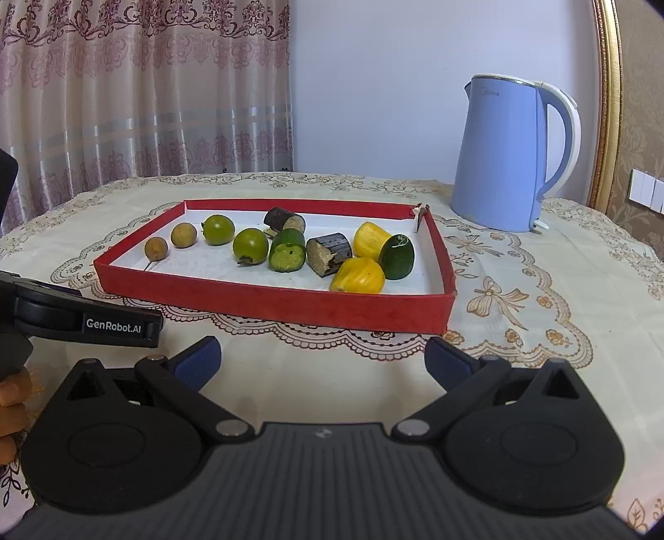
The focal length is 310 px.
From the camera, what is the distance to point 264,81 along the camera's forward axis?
1.18m

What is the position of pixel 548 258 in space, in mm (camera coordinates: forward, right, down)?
(320, 288, -6)

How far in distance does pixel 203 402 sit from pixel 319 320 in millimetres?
154

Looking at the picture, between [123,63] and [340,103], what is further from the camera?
[340,103]

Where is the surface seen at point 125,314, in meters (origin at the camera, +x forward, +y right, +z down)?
(0.140, -0.105, 0.027)

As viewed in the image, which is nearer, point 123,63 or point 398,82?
point 123,63

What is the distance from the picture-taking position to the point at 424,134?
1.09m

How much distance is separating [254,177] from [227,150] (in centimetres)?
65.6

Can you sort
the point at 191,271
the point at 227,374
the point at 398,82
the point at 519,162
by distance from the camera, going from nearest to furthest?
the point at 227,374, the point at 191,271, the point at 519,162, the point at 398,82

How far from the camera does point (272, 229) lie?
332mm

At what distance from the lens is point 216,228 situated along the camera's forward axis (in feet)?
1.06

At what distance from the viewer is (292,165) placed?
1439 mm

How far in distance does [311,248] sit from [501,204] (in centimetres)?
30.1

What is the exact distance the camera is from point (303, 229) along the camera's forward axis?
0.34 metres

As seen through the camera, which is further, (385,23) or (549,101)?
(385,23)

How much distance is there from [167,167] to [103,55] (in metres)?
0.52

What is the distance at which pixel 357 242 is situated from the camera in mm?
309

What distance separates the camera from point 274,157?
1.40 metres

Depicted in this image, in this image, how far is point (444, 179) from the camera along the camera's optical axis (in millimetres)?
1127

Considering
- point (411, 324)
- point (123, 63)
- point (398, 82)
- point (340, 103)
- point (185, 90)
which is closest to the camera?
point (411, 324)

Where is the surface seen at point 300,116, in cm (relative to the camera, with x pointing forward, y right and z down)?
(130.7, -10.2, -66.9)

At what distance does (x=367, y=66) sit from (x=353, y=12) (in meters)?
0.27

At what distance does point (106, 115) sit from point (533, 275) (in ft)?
3.87
